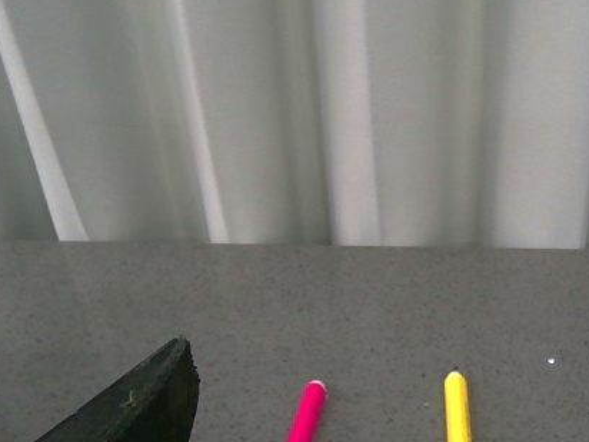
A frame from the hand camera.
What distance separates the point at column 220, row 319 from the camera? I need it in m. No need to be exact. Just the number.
0.55
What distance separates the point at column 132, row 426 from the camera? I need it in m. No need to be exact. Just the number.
0.08
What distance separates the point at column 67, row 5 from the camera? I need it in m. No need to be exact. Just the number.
0.59
